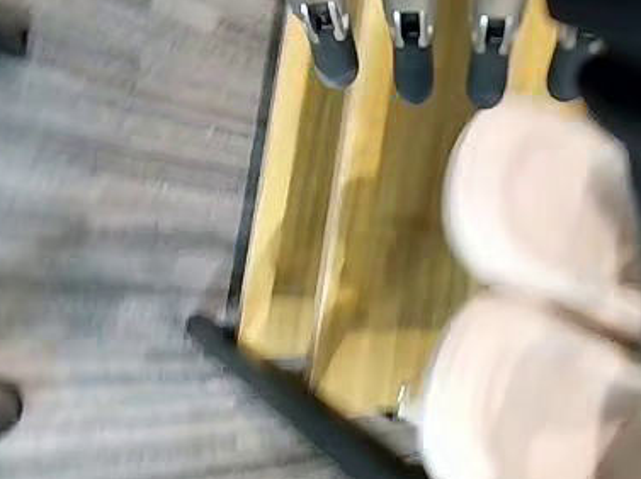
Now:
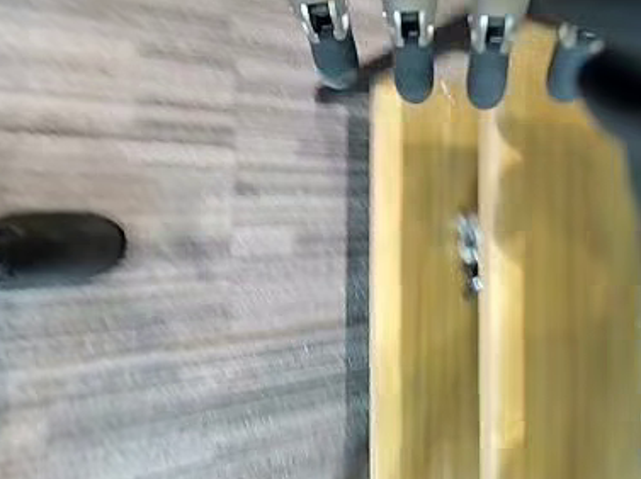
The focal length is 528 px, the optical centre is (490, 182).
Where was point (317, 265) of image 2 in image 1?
[235, 54]
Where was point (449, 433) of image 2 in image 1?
hidden
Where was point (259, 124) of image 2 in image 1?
out of view
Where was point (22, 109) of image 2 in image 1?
out of view
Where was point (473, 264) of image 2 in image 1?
hidden
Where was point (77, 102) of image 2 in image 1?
out of view
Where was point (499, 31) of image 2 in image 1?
on the gripper
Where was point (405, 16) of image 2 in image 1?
on the gripper
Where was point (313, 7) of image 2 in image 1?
on the gripper
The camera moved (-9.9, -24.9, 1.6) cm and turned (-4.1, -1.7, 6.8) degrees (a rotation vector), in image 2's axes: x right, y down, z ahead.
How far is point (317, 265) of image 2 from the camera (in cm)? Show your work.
Match in image 1: (235, 54)
Lens distortion: small
With the camera's turn undone = (235, 54) rotated by (4.1, 1.7, -6.8) degrees = (234, 46)
Shift in y = 46 - 265 = -219 px
Pixels from centre = 46 - 182 = -136 px
Depth = (focal length * move down - pixels from centre * move ahead) / shift = (528 * (-24.9) - (-136) * 1.6) / (-219) = (-13147.2 - (-217.6)) / (-219) = -12929.6 / (-219) = 59.0 cm
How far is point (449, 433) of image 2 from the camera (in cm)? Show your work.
Match in image 1: hidden, so can't triangulate
Depth by eye ≈ 56.4 cm
